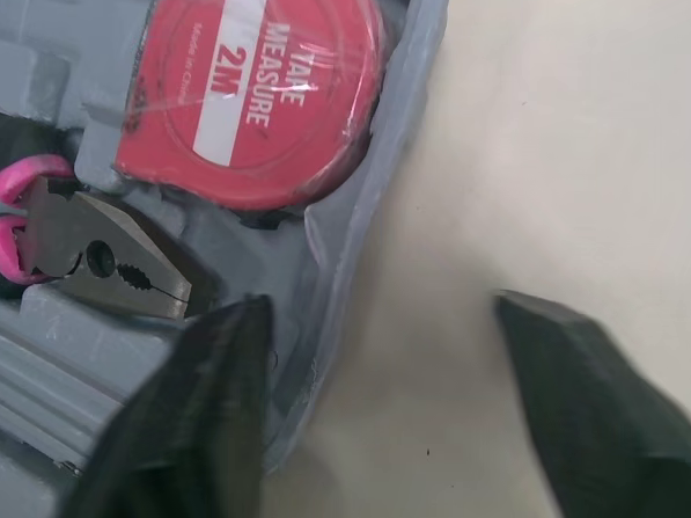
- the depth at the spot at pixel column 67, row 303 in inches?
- 4.3 inches
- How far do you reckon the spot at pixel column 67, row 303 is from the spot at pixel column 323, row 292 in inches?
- 2.6 inches
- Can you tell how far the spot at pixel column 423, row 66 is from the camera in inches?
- 3.2 inches
